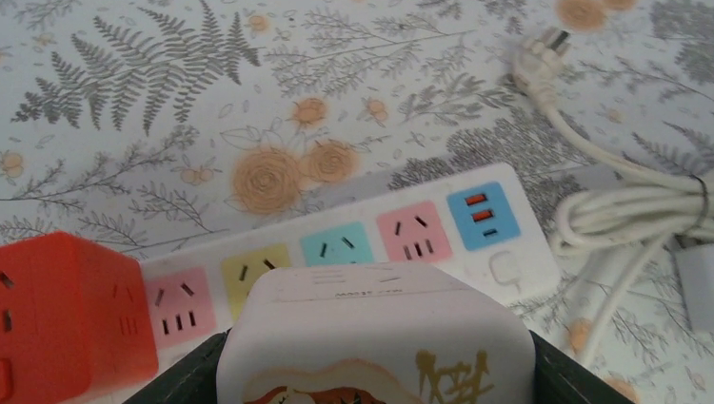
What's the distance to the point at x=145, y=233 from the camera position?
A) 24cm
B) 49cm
A

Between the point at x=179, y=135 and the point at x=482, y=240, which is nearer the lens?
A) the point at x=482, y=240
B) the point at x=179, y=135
A

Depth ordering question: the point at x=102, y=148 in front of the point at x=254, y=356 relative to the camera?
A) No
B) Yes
A

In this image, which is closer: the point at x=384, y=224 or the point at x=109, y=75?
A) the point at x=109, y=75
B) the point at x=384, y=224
B

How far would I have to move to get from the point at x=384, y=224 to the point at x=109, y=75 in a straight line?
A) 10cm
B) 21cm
B

